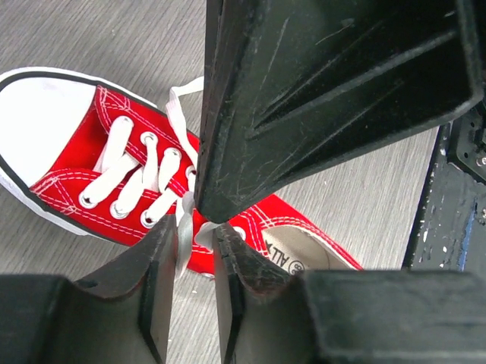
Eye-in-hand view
Current distance from fingertips to the eyelets near [150, 137]? Roughly is fine. Use a full sentence. -> From the end effector fingertips to the eyelets near [150, 137] it is 6 centimeters.
Would a 7 centimeters advance of the TCP along its approach vector fall short of the small red canvas low-top sneaker near [134, 177]? Reply YES or NO. -> NO
How far do I need to slide sideways to line up with the small red canvas low-top sneaker near [134, 177]? Roughly is fine. Use a full sentence. -> The left/right displacement of the small red canvas low-top sneaker near [134, 177] relative to the tool tip is 3 centimeters to the left.
